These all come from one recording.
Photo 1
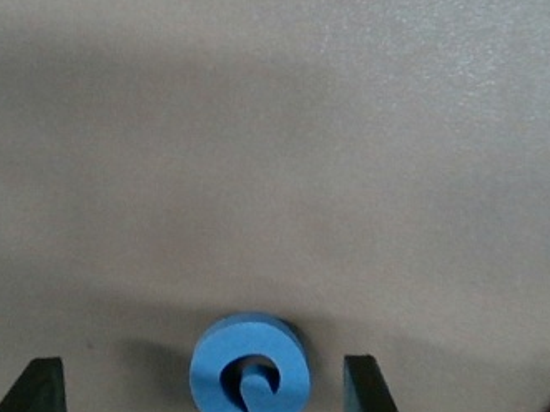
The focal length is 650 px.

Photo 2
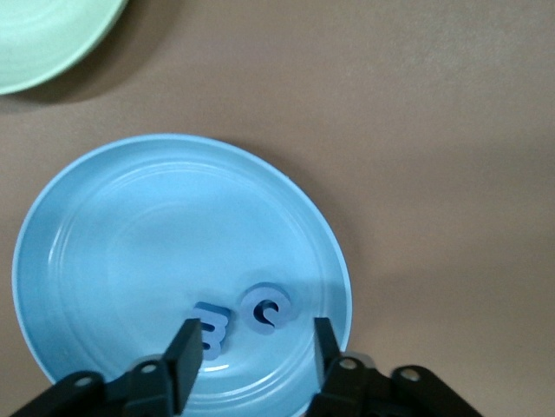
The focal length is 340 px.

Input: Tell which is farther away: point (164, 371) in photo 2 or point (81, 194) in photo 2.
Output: point (81, 194) in photo 2
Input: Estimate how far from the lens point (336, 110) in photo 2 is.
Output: 190 mm
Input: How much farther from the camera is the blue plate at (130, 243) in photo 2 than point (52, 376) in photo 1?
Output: 60 mm
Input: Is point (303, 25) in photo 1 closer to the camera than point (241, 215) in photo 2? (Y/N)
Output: Y
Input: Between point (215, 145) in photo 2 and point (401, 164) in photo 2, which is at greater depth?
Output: point (401, 164) in photo 2
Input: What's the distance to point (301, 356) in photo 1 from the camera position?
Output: 172 mm
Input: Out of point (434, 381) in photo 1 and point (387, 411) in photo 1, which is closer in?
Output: point (387, 411) in photo 1
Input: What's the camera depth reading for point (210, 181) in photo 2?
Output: 189 mm
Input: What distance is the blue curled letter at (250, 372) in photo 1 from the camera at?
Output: 172 mm
